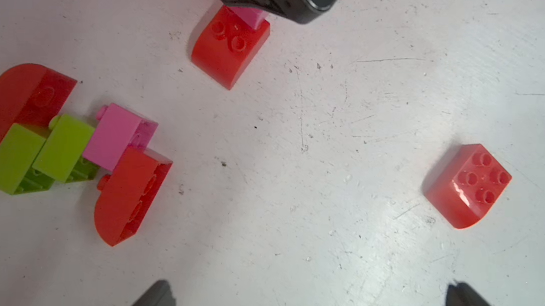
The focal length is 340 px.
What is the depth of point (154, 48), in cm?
22.6
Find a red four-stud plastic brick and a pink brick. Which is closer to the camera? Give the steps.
Red four-stud plastic brick: pixel (466, 190), depth ~ 22.3 cm
Pink brick: pixel (122, 130), depth ~ 18.7 cm
Depths: 18.7 < 22.3
Answer: pink brick
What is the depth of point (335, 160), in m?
0.232
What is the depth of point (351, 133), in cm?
23.6
